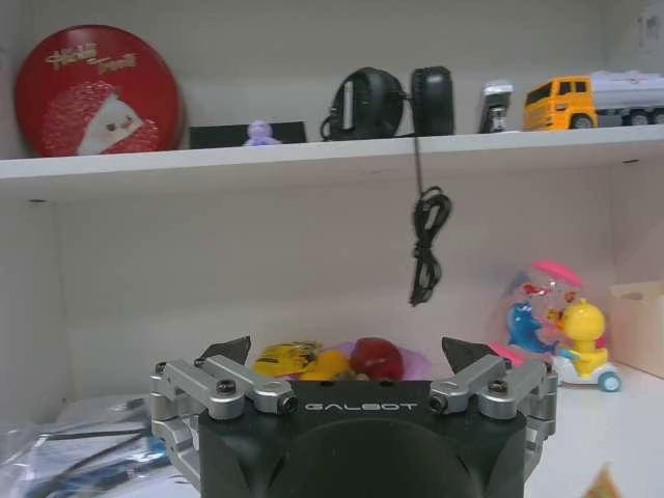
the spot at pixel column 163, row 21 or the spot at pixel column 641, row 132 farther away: The spot at pixel column 163, row 21
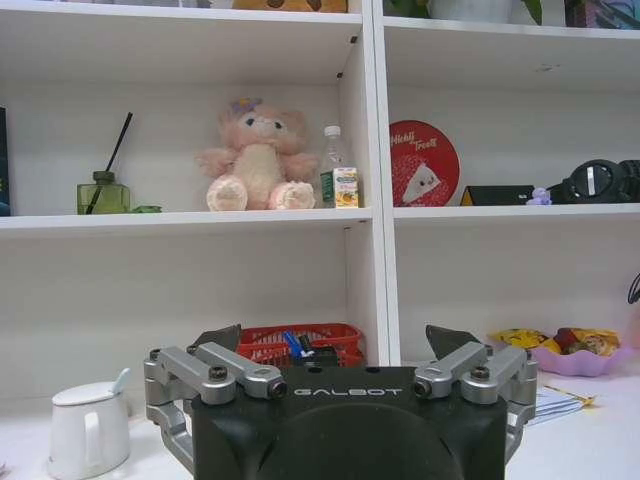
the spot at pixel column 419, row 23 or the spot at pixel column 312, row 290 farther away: The spot at pixel column 312, row 290
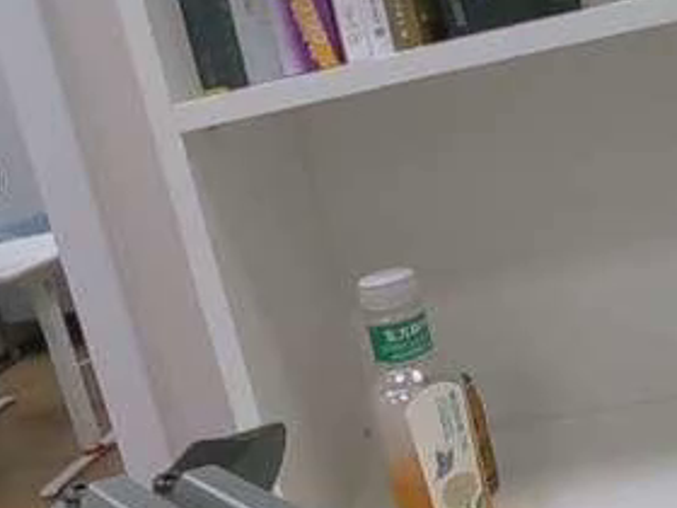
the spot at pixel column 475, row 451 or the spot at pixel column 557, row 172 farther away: The spot at pixel column 557, row 172
